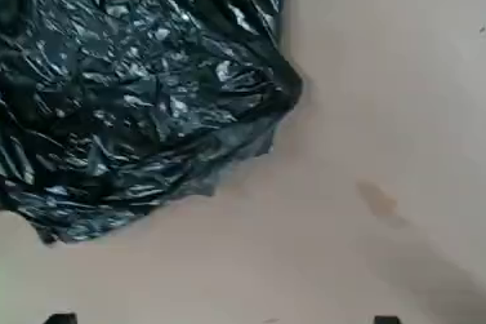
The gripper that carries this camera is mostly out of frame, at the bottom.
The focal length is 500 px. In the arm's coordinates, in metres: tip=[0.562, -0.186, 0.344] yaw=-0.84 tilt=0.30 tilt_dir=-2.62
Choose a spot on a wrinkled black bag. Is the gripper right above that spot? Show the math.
Wrinkled black bag: pixel (93, 25)
Spot straight below the gripper: (272, 79)
Offset right in the image ≈ -0.169 m
Offset up in the image ≈ 0.036 m
Image right, in the arm's axes = (cos(yaw), sin(yaw)) = (cos(-0.84), sin(-0.84)) = (0.667, -0.745)
Image up, in the arm's axes = (-sin(yaw), cos(yaw)) = (0.745, 0.667)
Move = offset right · image right + offset up · image up = -0.169 · (0.667, -0.745) + 0.036 · (0.745, 0.667) = (-0.086, 0.150) m
Target = tip + move = (0.562, -0.186) + (-0.086, 0.150) = (0.476, -0.036) m
Distance to move = √((-0.086)² + 0.150²) = 0.173 m
Lined up (within 0.02 m)? 0.173 ≥ 0.02, so no
